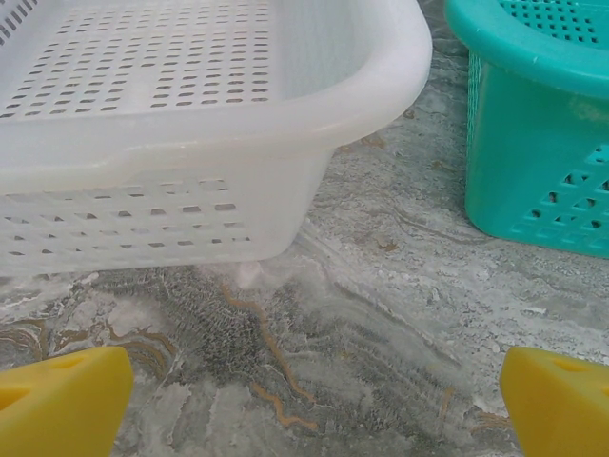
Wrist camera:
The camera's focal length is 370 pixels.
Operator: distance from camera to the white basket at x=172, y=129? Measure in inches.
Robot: 2.6
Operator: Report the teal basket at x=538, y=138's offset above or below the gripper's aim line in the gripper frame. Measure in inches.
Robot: 1.9 up
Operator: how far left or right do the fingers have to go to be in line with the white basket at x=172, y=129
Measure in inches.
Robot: 1.0 left
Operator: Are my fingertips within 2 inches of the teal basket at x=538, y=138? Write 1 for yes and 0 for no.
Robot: 0
